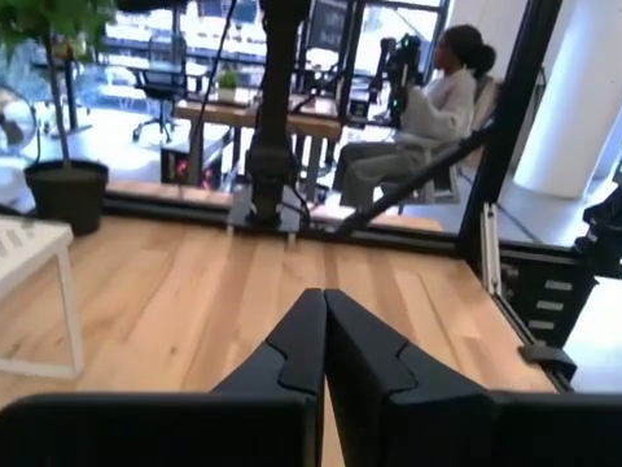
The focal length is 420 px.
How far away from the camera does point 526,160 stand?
458.4 centimetres

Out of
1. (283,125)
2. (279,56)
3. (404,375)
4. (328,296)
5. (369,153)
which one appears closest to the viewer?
(404,375)

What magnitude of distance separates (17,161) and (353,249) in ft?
12.759

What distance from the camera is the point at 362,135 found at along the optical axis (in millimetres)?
2754

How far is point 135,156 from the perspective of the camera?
3862 mm

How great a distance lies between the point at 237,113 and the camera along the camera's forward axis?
2051 millimetres

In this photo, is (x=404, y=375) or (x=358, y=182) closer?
(x=404, y=375)

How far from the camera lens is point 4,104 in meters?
3.625

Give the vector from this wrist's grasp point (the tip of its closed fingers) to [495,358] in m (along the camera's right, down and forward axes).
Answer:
(0.227, 0.137, 0.427)

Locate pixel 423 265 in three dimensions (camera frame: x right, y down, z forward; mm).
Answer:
(198, 57, 759)

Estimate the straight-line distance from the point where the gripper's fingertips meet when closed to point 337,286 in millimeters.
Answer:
542

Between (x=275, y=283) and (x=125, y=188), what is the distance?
0.463m

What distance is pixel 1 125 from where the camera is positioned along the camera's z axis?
11.822 feet

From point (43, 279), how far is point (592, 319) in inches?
117.34

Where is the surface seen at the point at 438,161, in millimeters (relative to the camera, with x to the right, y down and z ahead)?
(219, -124, 740)

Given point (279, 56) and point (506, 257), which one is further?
point (506, 257)

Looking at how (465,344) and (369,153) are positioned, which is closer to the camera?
(465,344)

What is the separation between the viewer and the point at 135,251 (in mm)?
666

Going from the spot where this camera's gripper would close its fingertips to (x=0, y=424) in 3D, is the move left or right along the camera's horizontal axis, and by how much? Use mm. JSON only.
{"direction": "left", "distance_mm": 30}

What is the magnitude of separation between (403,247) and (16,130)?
4140mm

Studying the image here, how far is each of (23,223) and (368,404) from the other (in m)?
0.370

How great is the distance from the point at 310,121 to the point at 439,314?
165.7 cm

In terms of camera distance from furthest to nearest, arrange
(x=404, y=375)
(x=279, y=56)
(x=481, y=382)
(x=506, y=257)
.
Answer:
(x=506, y=257)
(x=279, y=56)
(x=481, y=382)
(x=404, y=375)

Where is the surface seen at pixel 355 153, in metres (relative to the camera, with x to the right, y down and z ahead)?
(0.286, -0.518, 2.763)

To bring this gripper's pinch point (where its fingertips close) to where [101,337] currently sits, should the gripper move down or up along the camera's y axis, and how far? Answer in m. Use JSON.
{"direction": "down", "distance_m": 0.100}

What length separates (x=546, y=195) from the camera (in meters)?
4.770

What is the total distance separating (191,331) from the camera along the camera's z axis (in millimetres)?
498
